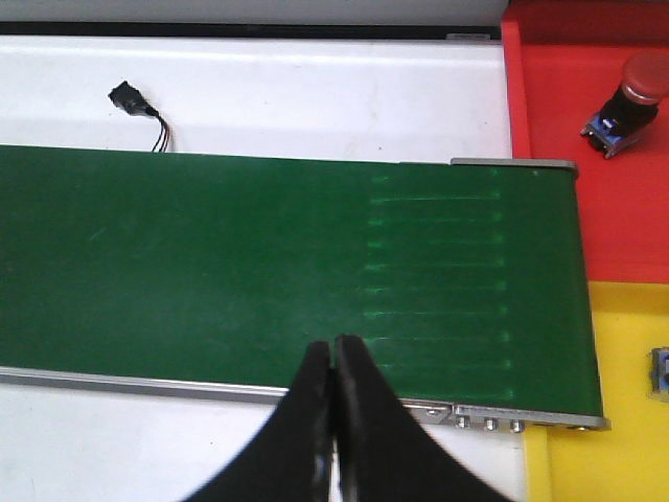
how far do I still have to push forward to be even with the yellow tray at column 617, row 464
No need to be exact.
about 5 in
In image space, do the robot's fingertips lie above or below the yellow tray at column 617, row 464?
above
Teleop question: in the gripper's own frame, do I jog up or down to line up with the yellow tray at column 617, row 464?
down
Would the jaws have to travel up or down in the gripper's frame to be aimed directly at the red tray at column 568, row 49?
up
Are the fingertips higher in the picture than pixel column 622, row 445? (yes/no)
yes
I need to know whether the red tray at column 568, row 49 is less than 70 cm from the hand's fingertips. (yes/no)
yes
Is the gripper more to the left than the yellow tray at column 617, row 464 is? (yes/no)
yes
